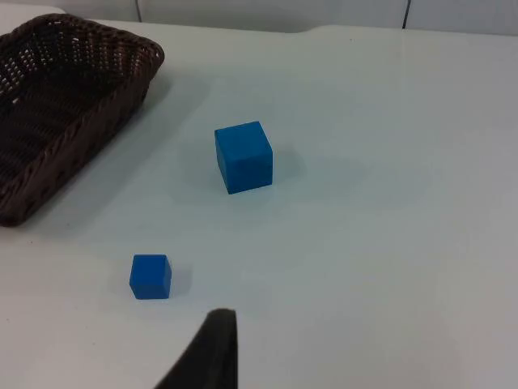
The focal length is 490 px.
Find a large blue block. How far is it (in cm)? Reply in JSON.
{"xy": [243, 157], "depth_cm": 48.5}
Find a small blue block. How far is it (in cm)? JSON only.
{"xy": [150, 276], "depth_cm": 42.4}
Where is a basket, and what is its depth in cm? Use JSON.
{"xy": [48, 154], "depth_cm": 46.7}
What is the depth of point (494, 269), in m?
0.46
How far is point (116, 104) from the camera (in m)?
0.53
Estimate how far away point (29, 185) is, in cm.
45.8
